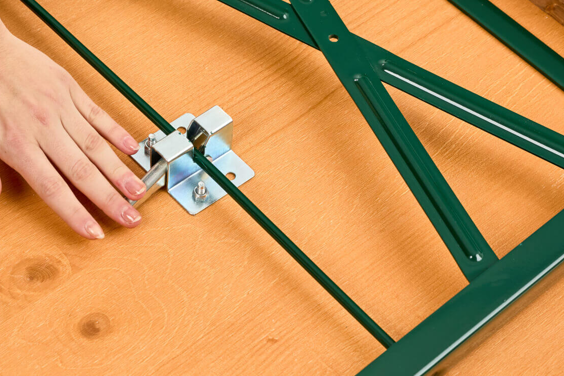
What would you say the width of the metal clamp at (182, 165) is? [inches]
Maybe 2.4 inches.

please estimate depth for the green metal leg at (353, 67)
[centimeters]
I'd say 91.4 centimeters.

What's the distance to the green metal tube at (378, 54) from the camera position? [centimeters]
I'd estimate 92.1 centimeters.

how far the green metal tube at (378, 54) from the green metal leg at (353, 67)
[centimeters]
2.2 centimeters or so.

